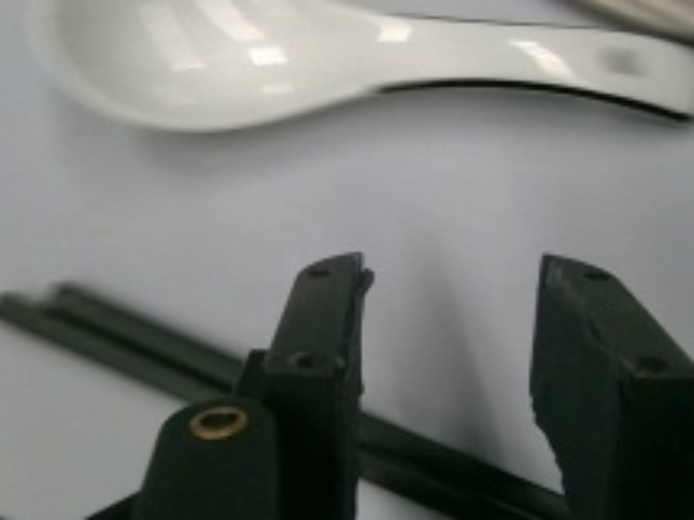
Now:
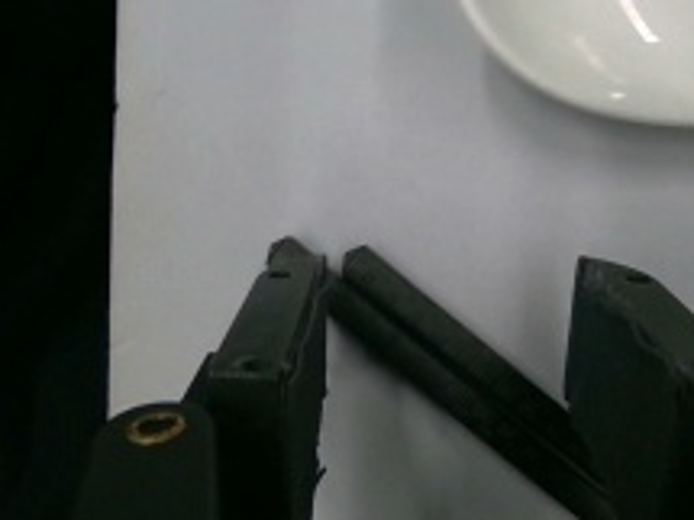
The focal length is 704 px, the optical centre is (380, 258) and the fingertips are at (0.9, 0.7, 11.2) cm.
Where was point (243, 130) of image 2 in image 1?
out of view
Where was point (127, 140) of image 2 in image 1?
out of view
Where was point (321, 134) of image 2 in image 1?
[26, 211]
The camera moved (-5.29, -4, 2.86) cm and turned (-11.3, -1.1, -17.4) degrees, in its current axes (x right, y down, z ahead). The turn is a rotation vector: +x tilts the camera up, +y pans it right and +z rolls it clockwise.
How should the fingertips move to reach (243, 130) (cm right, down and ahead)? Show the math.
Match in image 1: out of view, so can't triangulate
Depth by eye ≈ 11.9 cm
Right of the camera = (x − centre x) × depth ÷ focal length = (243 − 380) × 11.9 ÷ 704 = -2.3 cm
Down from the camera = (y − centre y) × depth ÷ focal length = (130 − 258) × 11.9 ÷ 704 = -2.2 cm
From the fingertips = (right, down, depth) − fingertips = (-2.3, -2.2, 11.9) − (0.9, 0.7, 11.2) = (-3.2, -2.9, 0.7) cm
Between the fingers? no
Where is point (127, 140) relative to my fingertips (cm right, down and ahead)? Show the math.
Match in image 1: out of view, so can't triangulate
Depth by eye ≈ 11.9 cm
Right of the camera = (x − centre x) × depth ÷ focal length = (127 − 380) × 11.9 ÷ 704 = -4.3 cm
Down from the camera = (y − centre y) × depth ÷ focal length = (140 − 258) × 11.9 ÷ 704 = -2.0 cm
From the fingertips = (right, down, depth) − fingertips = (-4.3, -2.0, 11.9) − (0.9, 0.7, 11.2) = (-5.2, -2.7, 0.7) cm
Between the fingers? no
